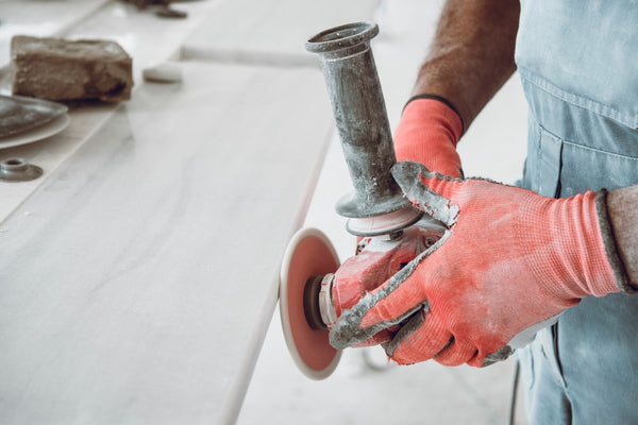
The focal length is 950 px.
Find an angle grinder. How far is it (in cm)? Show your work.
Location: (359, 204)
Opposite edges: (312, 376), (375, 26)
Span in pixels = √((375 − 312)² + (376 − 26)²) = 356 px
True span ≈ 27.5 cm
Depth = focal length × true span ÷ span in pixels = 950 × 27.5 ÷ 356 = 73.4 cm
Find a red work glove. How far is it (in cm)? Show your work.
Location: (487, 271)
Opposite edges: (330, 335), (606, 222)
Span in pixels = √((606 − 330)² + (335 − 222)²) = 298 px
True span ≈ 21.8 cm
Depth = focal length × true span ÷ span in pixels = 950 × 21.8 ÷ 298 = 69.5 cm
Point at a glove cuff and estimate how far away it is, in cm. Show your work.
Location: (611, 244)
Opposite edges: (597, 192), (626, 292)
Span in pixels = √((626 − 597)² + (292 − 192)²) = 104 px
True span ≈ 7.1 cm
Depth = focal length × true span ÷ span in pixels = 950 × 7.1 ÷ 104 = 64.9 cm
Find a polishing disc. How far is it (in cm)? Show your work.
Location: (291, 302)
Opposite edges: (303, 228), (309, 377)
Span in pixels = √((309 − 303)² + (377 − 228)²) = 149 px
True span ≈ 11.9 cm
Depth = focal length × true span ÷ span in pixels = 950 × 11.9 ÷ 149 = 75.9 cm
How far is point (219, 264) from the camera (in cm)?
74.5
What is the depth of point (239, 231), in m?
0.785
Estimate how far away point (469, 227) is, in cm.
69.5
